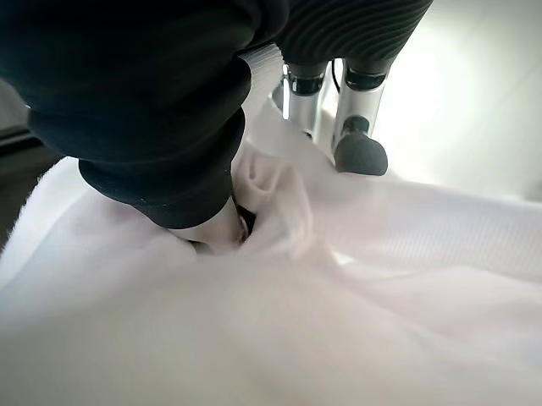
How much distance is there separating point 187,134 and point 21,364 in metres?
0.12

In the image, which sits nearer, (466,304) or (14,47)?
(14,47)

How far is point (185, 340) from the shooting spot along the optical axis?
11.4 cm

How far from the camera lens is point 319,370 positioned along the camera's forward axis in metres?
0.11

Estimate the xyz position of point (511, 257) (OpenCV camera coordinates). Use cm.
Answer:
(11.9, 2.0, 12.6)

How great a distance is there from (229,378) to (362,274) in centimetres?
7.5

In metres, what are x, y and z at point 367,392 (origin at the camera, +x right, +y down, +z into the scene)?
(0.043, 0.070, 0.106)

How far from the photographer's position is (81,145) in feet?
0.23

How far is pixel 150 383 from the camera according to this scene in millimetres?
106

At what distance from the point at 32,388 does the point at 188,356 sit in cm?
6.2

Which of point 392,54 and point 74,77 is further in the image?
point 392,54

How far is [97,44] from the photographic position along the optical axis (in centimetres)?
5.0

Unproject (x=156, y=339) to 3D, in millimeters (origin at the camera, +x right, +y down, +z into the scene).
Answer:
(-43, 53, 114)

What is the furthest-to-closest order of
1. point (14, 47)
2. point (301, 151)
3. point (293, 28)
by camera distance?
point (301, 151) > point (293, 28) > point (14, 47)

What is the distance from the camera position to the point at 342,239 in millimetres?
132

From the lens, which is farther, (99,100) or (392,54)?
(392,54)

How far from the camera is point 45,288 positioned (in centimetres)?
12.2

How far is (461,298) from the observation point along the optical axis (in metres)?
0.12

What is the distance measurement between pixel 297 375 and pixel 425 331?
60 mm

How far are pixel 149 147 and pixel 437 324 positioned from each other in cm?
13.7

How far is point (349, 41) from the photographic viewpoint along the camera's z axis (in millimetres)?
102

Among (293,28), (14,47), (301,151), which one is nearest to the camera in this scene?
(14,47)

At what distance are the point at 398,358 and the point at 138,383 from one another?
0.11 m
